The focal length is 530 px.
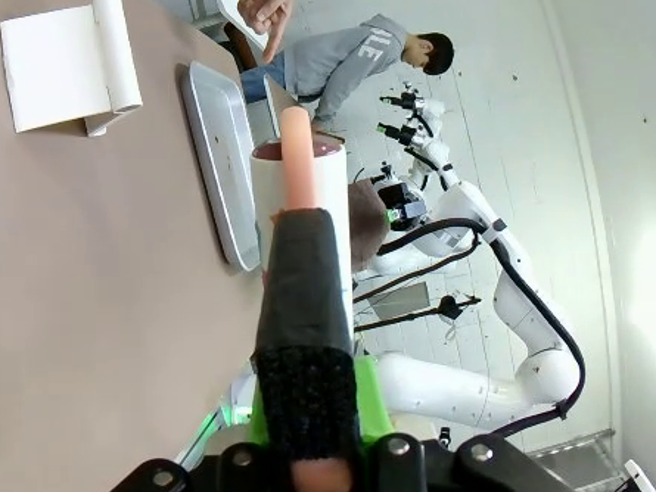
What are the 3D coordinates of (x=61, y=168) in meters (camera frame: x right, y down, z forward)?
(-0.243, -0.072, 0.442)

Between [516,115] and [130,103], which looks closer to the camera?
[130,103]

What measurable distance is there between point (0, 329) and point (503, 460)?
13.83 inches

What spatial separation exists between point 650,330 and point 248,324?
3.182m

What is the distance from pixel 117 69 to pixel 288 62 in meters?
2.227

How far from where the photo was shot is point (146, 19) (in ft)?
2.327

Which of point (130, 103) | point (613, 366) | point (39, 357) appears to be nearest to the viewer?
point (39, 357)

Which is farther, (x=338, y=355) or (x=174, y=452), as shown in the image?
(x=174, y=452)

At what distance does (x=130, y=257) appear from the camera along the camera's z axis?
54.4cm

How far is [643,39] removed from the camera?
7.877ft

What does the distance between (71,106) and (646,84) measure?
9.899 feet

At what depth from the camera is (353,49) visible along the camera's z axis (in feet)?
7.872

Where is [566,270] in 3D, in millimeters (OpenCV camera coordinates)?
(1840, 180, 3821)

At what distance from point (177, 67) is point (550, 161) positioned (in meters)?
3.527

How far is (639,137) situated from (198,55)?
2.812 m

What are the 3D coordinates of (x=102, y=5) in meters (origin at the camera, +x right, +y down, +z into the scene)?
(-0.194, -0.210, 0.401)

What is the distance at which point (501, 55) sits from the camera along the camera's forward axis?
3.716 metres

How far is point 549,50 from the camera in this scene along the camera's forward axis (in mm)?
3638

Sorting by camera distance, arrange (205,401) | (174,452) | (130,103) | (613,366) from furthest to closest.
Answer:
1. (613,366)
2. (205,401)
3. (174,452)
4. (130,103)

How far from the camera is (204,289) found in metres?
0.731

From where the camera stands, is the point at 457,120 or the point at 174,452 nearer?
the point at 174,452

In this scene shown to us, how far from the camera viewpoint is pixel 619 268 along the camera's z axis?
3437mm

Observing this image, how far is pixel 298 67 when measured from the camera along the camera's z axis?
2492 mm
